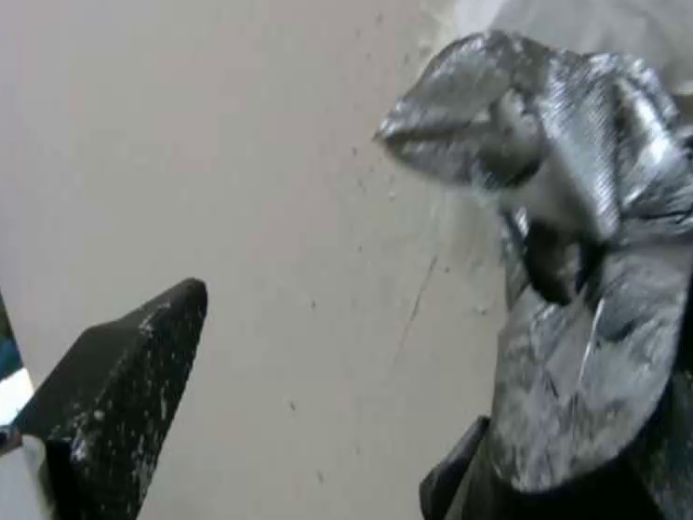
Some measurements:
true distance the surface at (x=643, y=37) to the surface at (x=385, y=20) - 101 mm.
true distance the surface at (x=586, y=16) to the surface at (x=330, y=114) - 125 mm.
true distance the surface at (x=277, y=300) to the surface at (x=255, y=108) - 90 mm.
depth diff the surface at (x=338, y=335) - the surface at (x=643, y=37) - 124 mm.
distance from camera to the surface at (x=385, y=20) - 195 mm.
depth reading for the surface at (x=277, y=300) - 290 mm.
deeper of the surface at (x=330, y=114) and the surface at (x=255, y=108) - The surface at (x=255, y=108).
